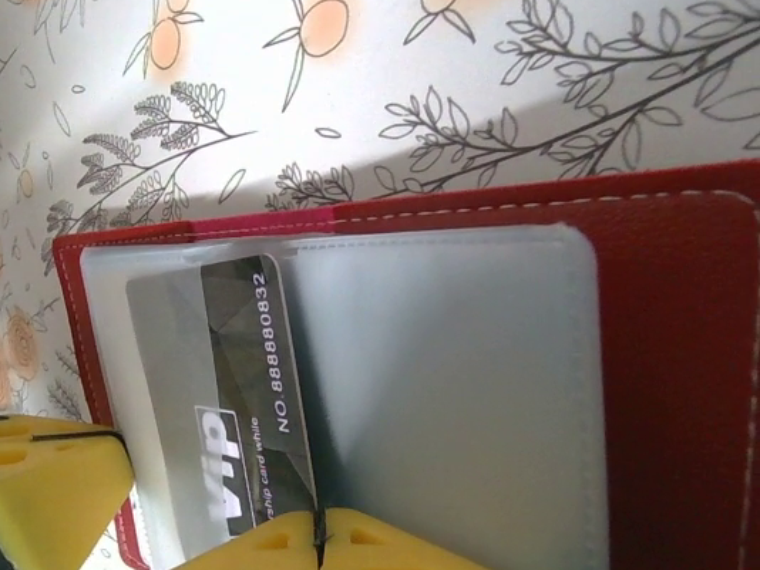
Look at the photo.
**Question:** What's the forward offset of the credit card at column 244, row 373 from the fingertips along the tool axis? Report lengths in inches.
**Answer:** About 0.6 inches.

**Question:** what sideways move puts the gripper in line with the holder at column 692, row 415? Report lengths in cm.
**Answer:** My estimate is 4.1 centimeters right.

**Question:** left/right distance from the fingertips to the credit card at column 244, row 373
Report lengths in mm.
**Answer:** My estimate is 13 millimeters left.

